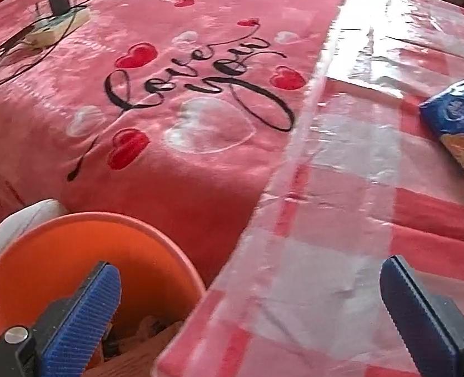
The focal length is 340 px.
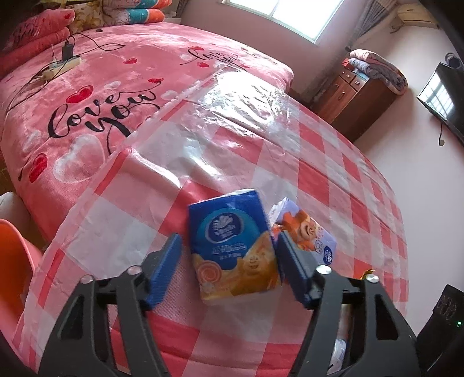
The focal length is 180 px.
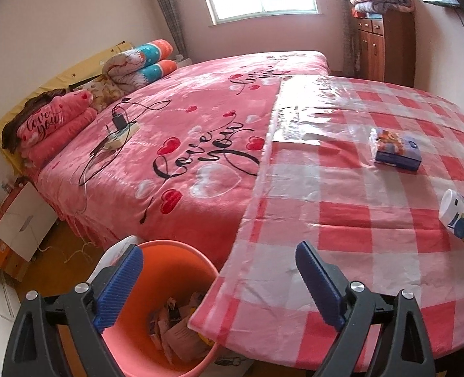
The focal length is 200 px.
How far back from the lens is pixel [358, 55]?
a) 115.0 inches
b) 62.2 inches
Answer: b) 62.2 inches
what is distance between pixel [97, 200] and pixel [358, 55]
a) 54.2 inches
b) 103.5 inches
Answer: b) 103.5 inches
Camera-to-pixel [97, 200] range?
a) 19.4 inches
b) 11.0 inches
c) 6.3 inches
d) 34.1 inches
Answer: a) 19.4 inches
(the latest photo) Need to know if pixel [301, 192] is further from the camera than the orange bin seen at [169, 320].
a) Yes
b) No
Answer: b) No
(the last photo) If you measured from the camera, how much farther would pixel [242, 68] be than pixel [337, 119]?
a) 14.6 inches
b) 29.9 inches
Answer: b) 29.9 inches
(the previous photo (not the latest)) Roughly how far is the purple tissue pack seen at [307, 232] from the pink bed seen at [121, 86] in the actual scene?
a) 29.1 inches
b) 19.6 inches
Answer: b) 19.6 inches
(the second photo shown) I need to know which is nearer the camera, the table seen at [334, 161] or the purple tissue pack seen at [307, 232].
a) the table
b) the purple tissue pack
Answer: b) the purple tissue pack
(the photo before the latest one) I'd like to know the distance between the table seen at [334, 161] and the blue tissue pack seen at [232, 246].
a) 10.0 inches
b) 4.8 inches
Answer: a) 10.0 inches
